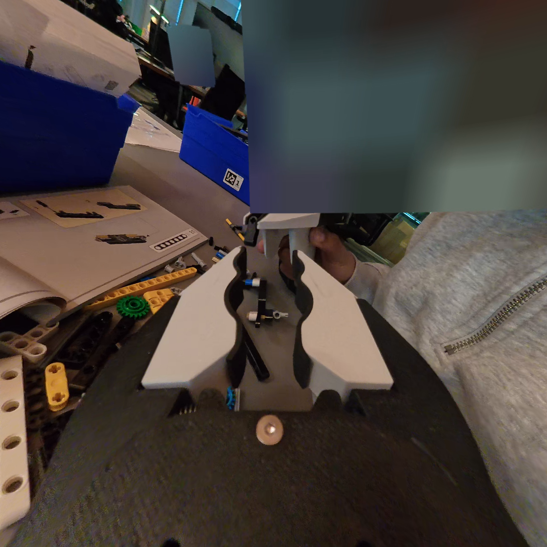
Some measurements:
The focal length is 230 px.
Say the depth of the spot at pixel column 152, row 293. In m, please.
0.192
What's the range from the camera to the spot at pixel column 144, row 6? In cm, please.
456.8
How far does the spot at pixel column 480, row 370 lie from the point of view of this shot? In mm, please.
178
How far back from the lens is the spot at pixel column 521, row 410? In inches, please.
6.0
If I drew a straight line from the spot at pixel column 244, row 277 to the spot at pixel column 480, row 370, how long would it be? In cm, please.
23.7
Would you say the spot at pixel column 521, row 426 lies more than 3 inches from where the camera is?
Yep
